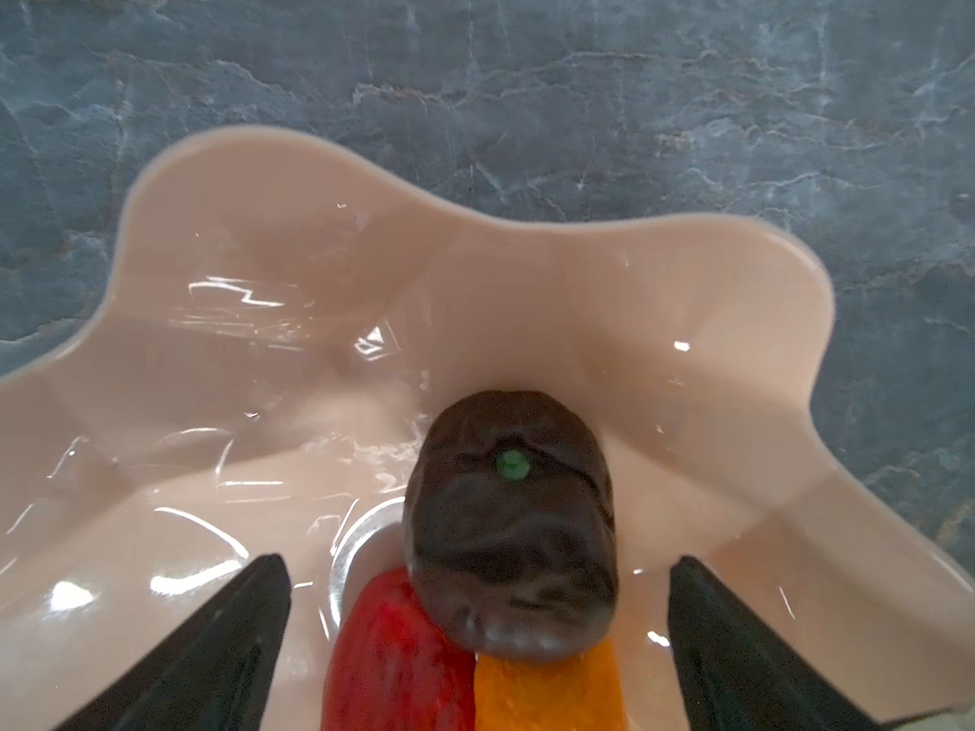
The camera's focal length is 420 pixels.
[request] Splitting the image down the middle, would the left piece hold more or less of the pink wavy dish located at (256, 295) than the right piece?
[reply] More
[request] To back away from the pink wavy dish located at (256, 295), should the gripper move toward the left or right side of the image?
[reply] Right
